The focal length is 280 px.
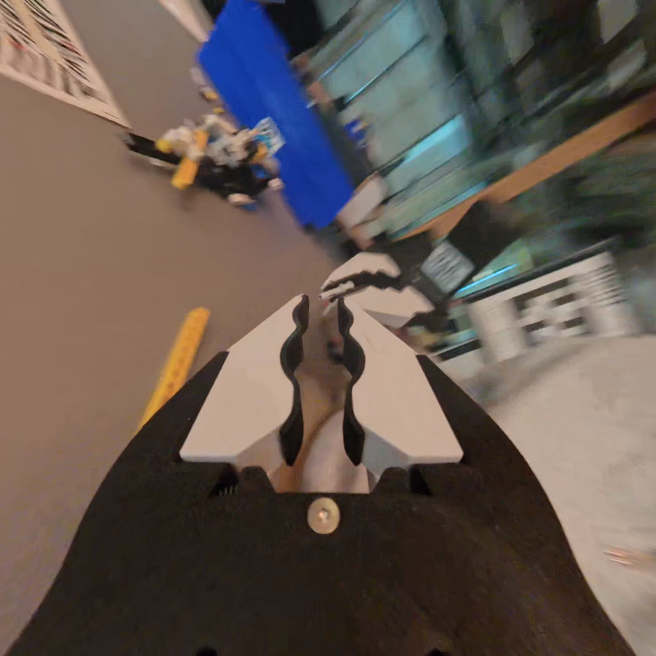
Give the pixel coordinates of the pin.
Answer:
[337,290]

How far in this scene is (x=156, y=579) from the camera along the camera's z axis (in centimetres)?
4.3

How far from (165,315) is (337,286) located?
0.344 ft

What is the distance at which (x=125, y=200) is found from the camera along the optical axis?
6.91 inches

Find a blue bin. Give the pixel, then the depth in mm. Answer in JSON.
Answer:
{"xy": [276, 117], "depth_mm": 394}

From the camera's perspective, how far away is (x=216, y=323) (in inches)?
7.79

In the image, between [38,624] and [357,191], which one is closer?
[38,624]

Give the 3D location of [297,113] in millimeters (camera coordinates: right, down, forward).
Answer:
(-43, -300, 385)

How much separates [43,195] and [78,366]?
89mm

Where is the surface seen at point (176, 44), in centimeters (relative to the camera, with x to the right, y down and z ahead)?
(-18.9, -35.2, 34.2)

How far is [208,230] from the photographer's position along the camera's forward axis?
0.238m

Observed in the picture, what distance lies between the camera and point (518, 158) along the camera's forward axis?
11.828 feet

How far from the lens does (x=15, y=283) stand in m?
0.110

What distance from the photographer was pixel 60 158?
0.150 metres

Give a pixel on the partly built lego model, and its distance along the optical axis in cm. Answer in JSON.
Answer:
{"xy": [213, 160], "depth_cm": 26.1}

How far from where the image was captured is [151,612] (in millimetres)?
40

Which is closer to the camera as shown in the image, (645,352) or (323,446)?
(323,446)

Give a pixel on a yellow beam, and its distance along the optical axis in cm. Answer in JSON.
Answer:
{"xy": [177, 362], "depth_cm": 15.0}

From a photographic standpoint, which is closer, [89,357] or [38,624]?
[38,624]

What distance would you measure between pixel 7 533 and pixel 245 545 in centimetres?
9.3
